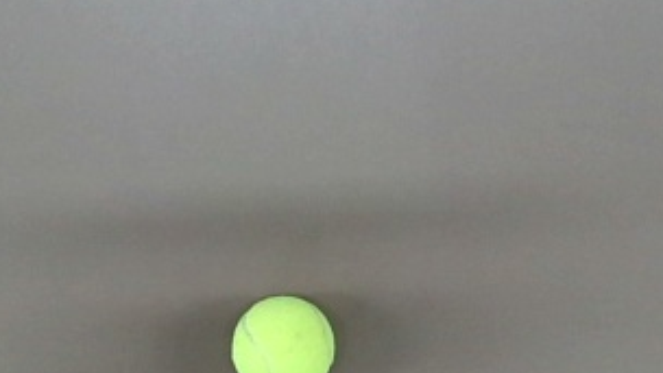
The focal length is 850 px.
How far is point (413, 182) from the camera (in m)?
0.542
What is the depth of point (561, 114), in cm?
53.5
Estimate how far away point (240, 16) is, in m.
0.525
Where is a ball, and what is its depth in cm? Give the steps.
Location: (284, 345)
Endpoints: (232, 347), (334, 347)
Apparent size = 334 - 232 = 102 px
Actual size ≈ 6.3 cm
Distance = focal length · actual size / apparent size = 850 · 6.3 / 102 = 52.5 cm
